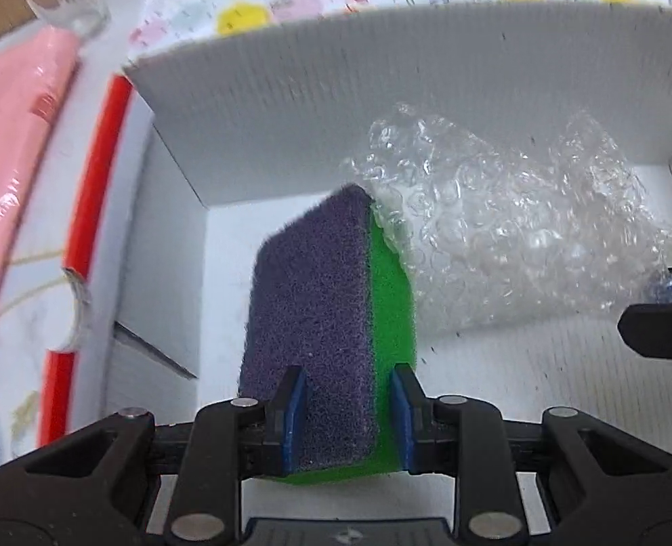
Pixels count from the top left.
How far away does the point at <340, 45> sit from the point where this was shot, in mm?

184 mm

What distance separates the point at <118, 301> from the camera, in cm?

16.8 cm

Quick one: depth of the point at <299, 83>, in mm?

200 mm

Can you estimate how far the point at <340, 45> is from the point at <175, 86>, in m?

0.070 m

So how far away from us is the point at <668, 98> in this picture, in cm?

19.7 cm

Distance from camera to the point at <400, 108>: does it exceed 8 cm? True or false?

true

